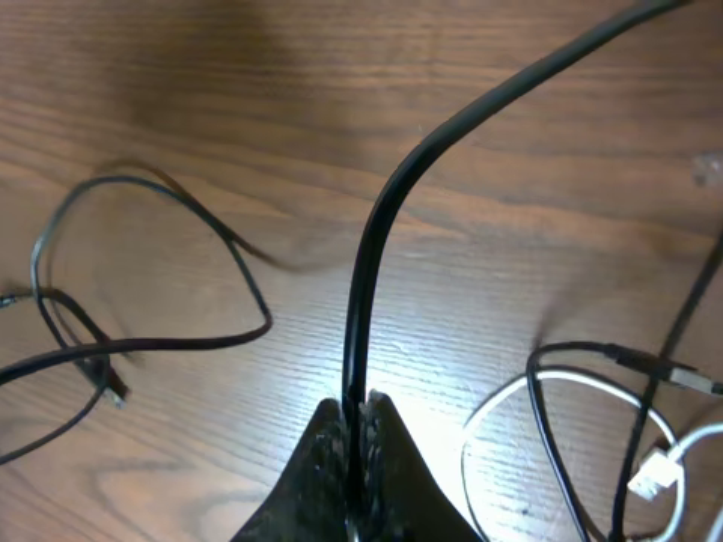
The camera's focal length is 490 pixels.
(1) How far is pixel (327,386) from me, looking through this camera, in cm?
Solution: Roughly 29.8 centimetres.
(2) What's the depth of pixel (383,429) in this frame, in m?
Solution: It's 0.080 metres away.
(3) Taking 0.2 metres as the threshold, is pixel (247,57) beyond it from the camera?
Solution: yes
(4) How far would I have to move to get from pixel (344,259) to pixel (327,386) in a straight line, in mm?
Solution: The distance is about 79 millimetres.
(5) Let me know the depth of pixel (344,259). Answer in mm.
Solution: 286 millimetres.
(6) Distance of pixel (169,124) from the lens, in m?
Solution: It's roughly 0.314 metres from the lens.
